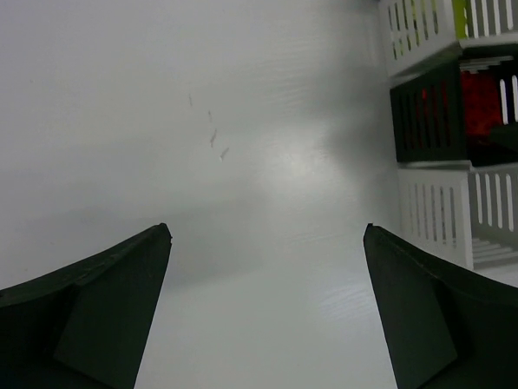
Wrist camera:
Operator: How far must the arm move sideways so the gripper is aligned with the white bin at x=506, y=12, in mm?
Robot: Right: 194 millimetres
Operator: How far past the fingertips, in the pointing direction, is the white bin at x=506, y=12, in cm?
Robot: 20.7 centimetres
